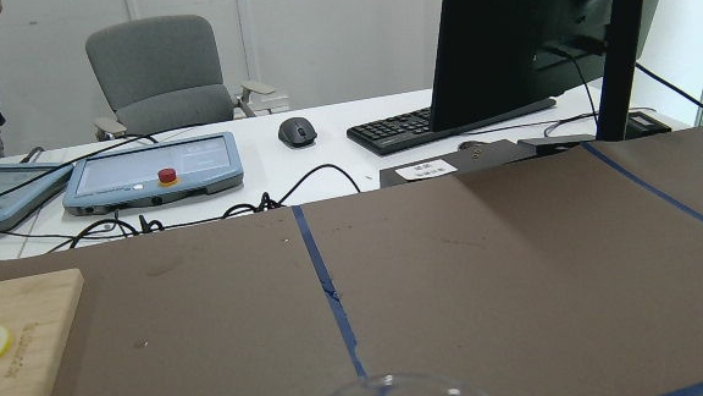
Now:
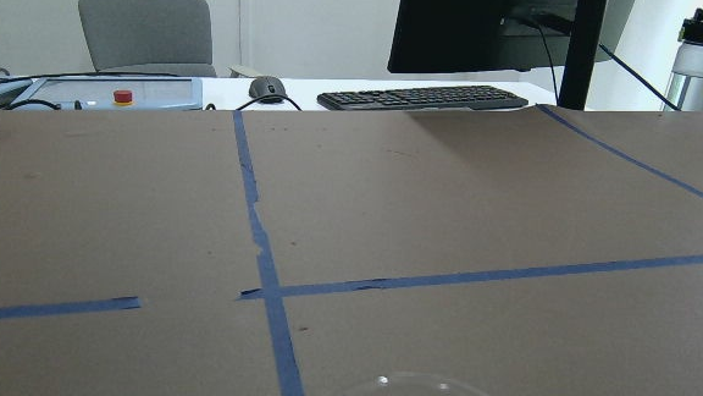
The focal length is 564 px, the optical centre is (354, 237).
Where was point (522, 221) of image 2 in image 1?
[611, 331]
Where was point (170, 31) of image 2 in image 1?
[178, 58]
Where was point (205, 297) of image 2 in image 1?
out of view
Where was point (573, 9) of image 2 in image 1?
[602, 27]
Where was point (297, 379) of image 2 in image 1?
out of view
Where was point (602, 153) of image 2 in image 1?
[662, 206]
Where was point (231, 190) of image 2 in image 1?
[327, 332]
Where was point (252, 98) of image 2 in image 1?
[283, 142]
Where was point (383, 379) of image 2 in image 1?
out of view
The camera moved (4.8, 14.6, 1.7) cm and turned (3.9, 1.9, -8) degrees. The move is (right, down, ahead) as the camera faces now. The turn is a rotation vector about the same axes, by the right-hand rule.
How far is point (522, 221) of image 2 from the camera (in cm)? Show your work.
Match in image 1: (611, 331)
Lens distortion: small
Without the rotation = (611, 331) rotated by (-3.9, -1.9, 8) degrees = (574, 403)
Shift in y = 403 − 221 = 182 px
Pixels from centre = 403 − 237 = 166 px
Depth = (focal length × move down − pixels from centre × move ahead) ÷ shift = (564 × 14.6 − 166 × 1.7) ÷ 182 = (8234.4 − 282.2) ÷ 182 = 7952.2 ÷ 182 = 43.7 cm
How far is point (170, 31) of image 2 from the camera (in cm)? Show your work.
Match in image 1: (178, 58)
Lens distortion: small
Without the rotation = (178, 58) rotated by (-3.9, -1.9, 8) degrees = (185, 74)
Shift in y = 74 − 31 = 43 px
Pixels from centre = 74 − 237 = -163 px
Depth = (focal length × move down − pixels from centre × move ahead) ÷ shift = (564 × 14.6 − (-163) × 1.7) ÷ 43 = (8234.4 − (-277.1)) ÷ 43 = 8511.5 ÷ 43 = 197.9 cm
